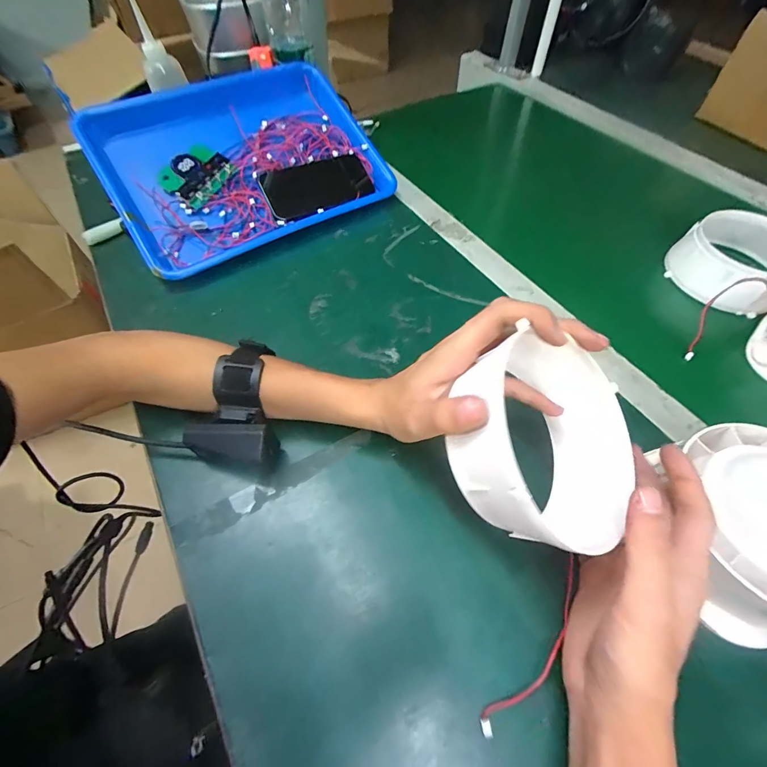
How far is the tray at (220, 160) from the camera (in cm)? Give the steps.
Opposite edges: (110, 203), (348, 107)
True size: about 33.8 cm
Size in the image = sqrt((348 - 110)^2 + (203 - 107)^2) = 257 px
Focal length: about 370 px
Distance from the camera = focal length * true size / size in the image = 370 * 33.8 / 257 = 48.7 cm
